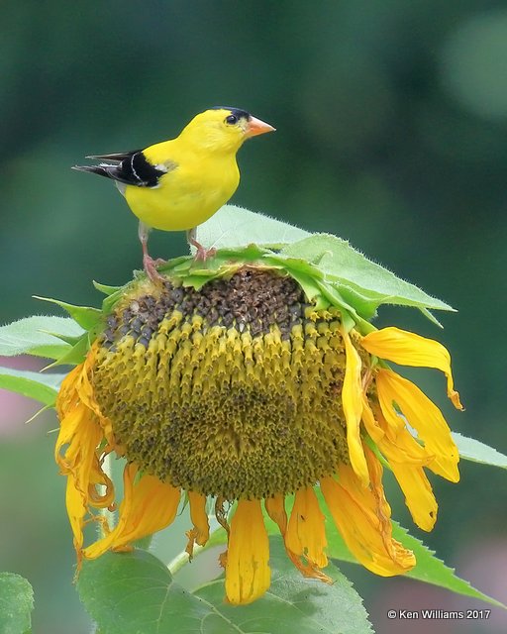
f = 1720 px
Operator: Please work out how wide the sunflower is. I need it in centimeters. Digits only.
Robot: 21.4
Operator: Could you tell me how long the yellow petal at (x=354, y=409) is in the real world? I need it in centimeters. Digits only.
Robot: 8.2
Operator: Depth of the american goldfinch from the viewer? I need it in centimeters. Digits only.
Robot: 96.4
